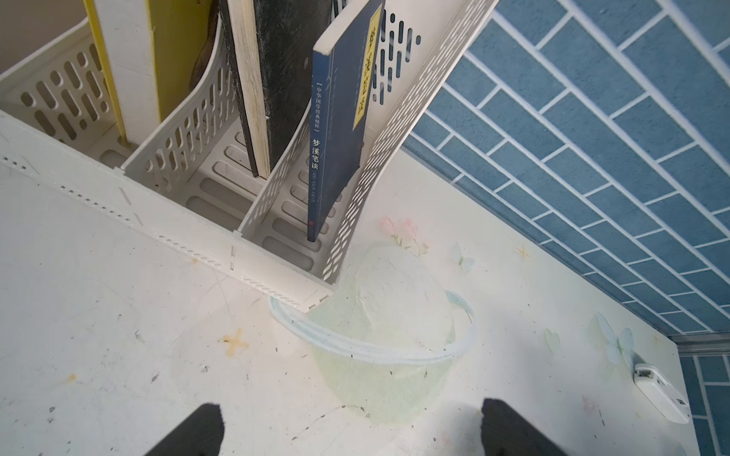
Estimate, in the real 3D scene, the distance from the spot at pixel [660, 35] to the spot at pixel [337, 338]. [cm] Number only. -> 42.1
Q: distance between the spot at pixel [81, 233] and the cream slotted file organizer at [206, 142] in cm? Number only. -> 12.9
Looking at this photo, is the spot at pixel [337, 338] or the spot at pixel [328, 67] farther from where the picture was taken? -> spot at pixel [337, 338]
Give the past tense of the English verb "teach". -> Taught
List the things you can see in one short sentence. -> There is an off-white slotted organizer, several books, a pale patterned surface, a blue brick-patterned wall, a small white object and two dark gripper tips.
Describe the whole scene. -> An off-white slotted organizer holding several upright books sits on a pale, marked surface with faded floral and pail-like patterns. Behind it is a blue surface with a white-lined brick pattern, and a small white object lies at the right. Two dark gripper tips show at the bottom edge.
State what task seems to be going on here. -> The gripper seems to be handling or sorting books in an organizer, though it isn't holding anything in view.
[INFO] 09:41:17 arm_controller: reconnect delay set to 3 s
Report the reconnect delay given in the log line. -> 3 s
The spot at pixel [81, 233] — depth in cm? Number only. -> 21.8
